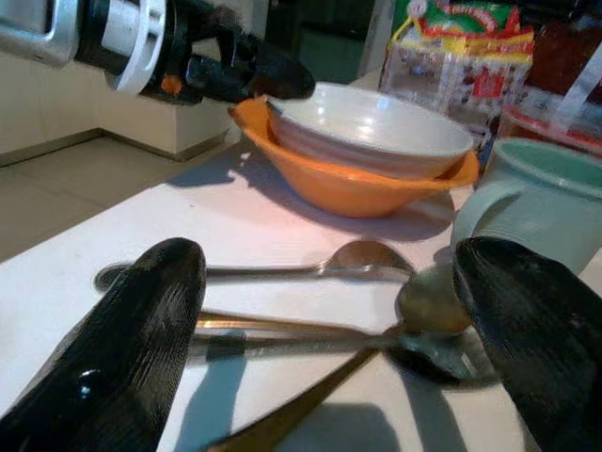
Q1. Between point (351, 244) and point (130, 395), which is nearer the lens?
(A) point (130, 395)
(B) point (351, 244)
A1. A

Q2. How far is point (475, 252) located from point (553, 348)?
(A) 0.029m
(B) 0.050m
(C) 0.085m
A2. A

Q3. Tell me the distance from the camera to point (553, 348).
(A) 0.065m
(B) 0.116m
(C) 0.209m
A3. A

Q4. Need the closer of point (234, 246) and point (475, 252) to the camera.
(A) point (475, 252)
(B) point (234, 246)
A4. A

